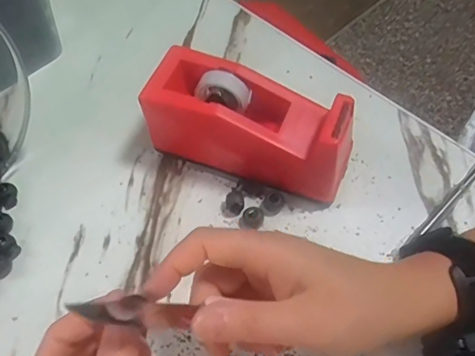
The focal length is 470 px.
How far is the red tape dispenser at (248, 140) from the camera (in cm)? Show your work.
Edges: (141, 90), (350, 153)
Physical size: about 16.5 cm
Size in the image = sqrt((350 - 141)^2 + (153 - 90)^2) = 218 px
Depth = focal length * physical size / size in the image = 470 * 16.5 / 218 = 35.6 cm
